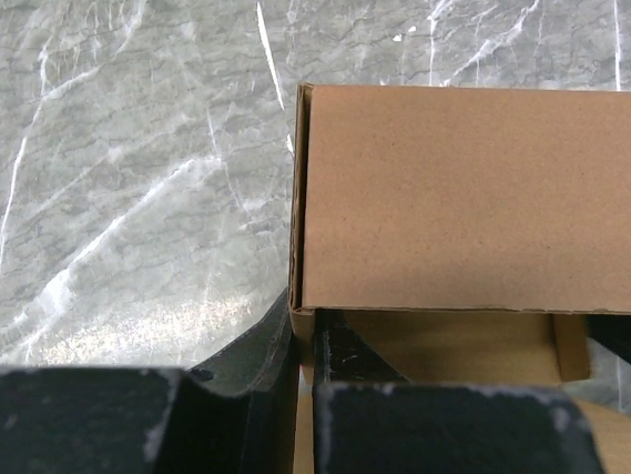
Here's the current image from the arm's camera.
In camera coordinates, the surface at [591, 197] has a depth of 91 millimetres.
The vector from the surface at [19, 282] to the surface at [393, 289] has a length of 176 millimetres.
The direct distance between the surface at [203, 0] and the surface at [469, 143] works out to 192 millimetres.
